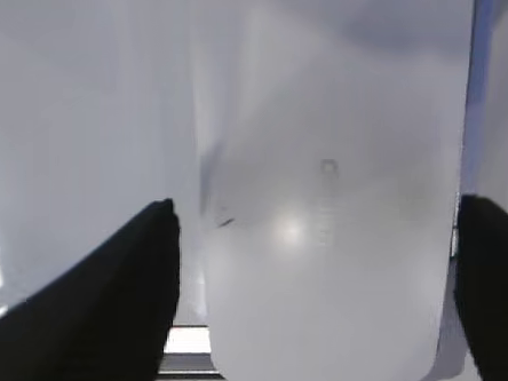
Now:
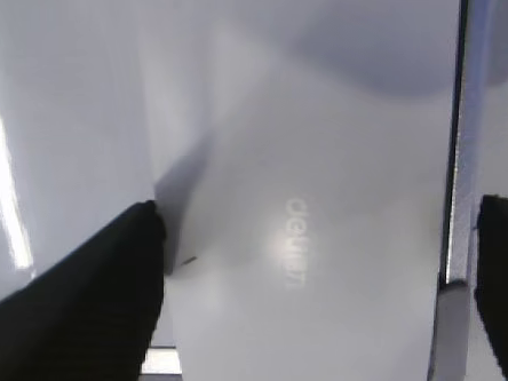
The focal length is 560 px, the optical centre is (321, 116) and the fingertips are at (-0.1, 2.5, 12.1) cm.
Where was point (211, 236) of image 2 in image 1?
[246, 198]
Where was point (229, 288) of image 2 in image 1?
[261, 249]
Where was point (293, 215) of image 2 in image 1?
[324, 175]
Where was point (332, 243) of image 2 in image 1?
[358, 202]
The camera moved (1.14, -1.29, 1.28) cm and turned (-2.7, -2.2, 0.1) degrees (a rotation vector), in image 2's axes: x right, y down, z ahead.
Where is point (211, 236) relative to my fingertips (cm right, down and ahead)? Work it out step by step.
Match in image 1: (246, 198)
Lens distortion: small
Without the rotation = (246, 198) rotated by (2.7, 2.2, -0.1) degrees = (268, 171)
Parallax in y = 171 - 236 = -65 px
Pixels from centre = 171 - 116 = 55 px
Depth = (focal length * move down - pixels from centre * move ahead) / parallax = (560 * (-1.29) - 55 * 1.28) / (-65) = (-722.4 - 70.4) / (-65) = -792.8 / (-65) = 12.2 cm
Right of the camera = (x - centre x) * depth / focal length = (211 - 321) * 12.2 / 560 = -2.4 cm
Down from the camera = (y - centre y) * depth / focal length = (236 - 116) * 12.2 / 560 = 2.6 cm
From the fingertips = (right, down, depth) - fingertips = (-2.4, 2.6, 12.2) - (-0.1, 2.5, 12.1) = (-2.3, 0.1, 0.1) cm
Between the fingers? maybe
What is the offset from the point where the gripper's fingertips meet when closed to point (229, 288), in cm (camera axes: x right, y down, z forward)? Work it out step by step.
Match in image 1: (261, 249)
Lens distortion: small
Without the rotation = (261, 249) rotated by (2.7, 2.2, -0.1) degrees = (283, 221)
Parallax in y = 221 - 288 = -67 px
Pixels from centre = 221 - 116 = 105 px
Depth = (focal length * move down - pixels from centre * move ahead) / parallax = (560 * (-1.29) - 105 * 1.28) / (-67) = (-722.4 - 134.4) / (-67) = -856.8 / (-67) = 12.8 cm
Right of the camera = (x - centre x) * depth / focal length = (229 - 321) * 12.8 / 560 = -2.1 cm
Down from the camera = (y - centre y) * depth / focal length = (288 - 116) * 12.8 / 560 = 3.9 cm
From the fingertips = (right, down, depth) - fingertips = (-2.1, 3.9, 12.8) - (-0.1, 2.5, 12.1) = (-2.0, 1.4, 0.7) cm
Between the fingers? maybe
